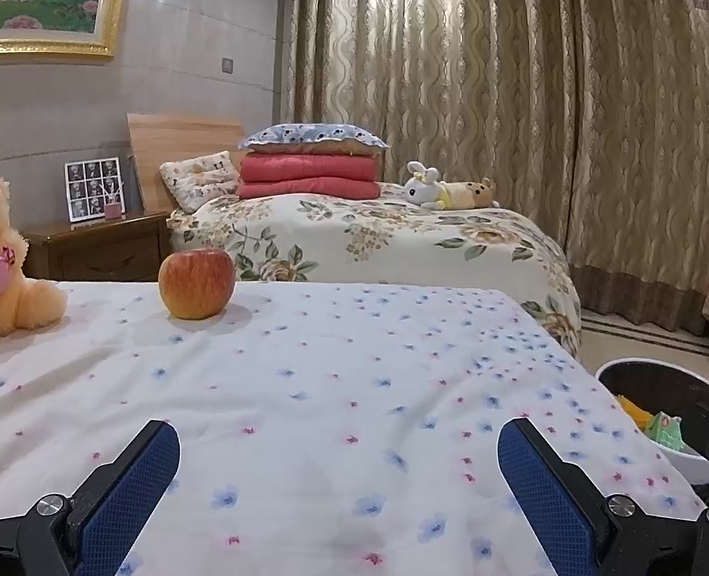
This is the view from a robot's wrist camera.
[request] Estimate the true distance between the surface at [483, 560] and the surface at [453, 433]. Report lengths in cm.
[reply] Around 10.7cm
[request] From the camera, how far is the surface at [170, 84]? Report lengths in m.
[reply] Around 1.688m
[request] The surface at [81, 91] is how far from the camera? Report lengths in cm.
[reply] Around 125.1cm
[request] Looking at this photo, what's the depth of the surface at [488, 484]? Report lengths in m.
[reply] Around 0.205m
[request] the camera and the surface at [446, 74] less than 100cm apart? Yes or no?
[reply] No
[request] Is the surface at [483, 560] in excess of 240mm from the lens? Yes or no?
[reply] No
